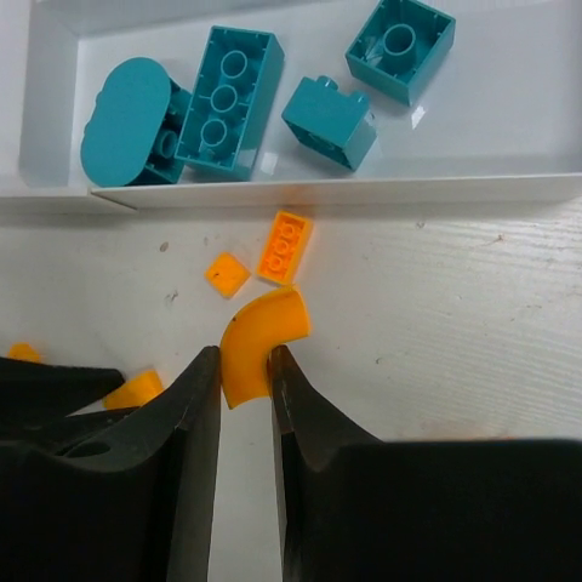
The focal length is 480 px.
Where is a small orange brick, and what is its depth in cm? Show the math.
Position in the image: (228, 273)
Opposite edges: (214, 262), (239, 287)
Span in pixels = sqrt((239 - 214)**2 + (287 - 262)**2) = 35 px
Actual span ~ 1.7 cm
Depth = focal length * actual span / span in pixels = 480 * 1.7 / 35 = 23.3 cm
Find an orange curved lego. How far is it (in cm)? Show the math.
Position in the image: (274, 320)
Opposite edges: (225, 394), (296, 287)
Span in pixels = sqrt((296 - 225)**2 + (394 - 287)**2) = 128 px
Actual span ~ 3.9 cm
Depth = focal length * actual span / span in pixels = 480 * 3.9 / 128 = 14.6 cm
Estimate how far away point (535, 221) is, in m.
0.196
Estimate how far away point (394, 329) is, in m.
0.213
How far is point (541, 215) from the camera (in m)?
0.195
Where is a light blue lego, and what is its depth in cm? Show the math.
Position in the image: (403, 43)
Opposite edges: (365, 25), (438, 67)
Span in pixels = sqrt((438 - 365)**2 + (67 - 25)**2) = 84 px
Actual span ~ 3.5 cm
Depth = focal length * actual span / span in pixels = 480 * 3.5 / 84 = 20.0 cm
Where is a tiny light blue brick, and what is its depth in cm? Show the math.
Position in the image: (327, 120)
Opposite edges: (292, 97), (374, 140)
Span in pixels = sqrt((374 - 292)**2 + (140 - 97)**2) = 93 px
Actual span ~ 4.0 cm
Depth = focal length * actual span / span in pixels = 480 * 4.0 / 93 = 20.6 cm
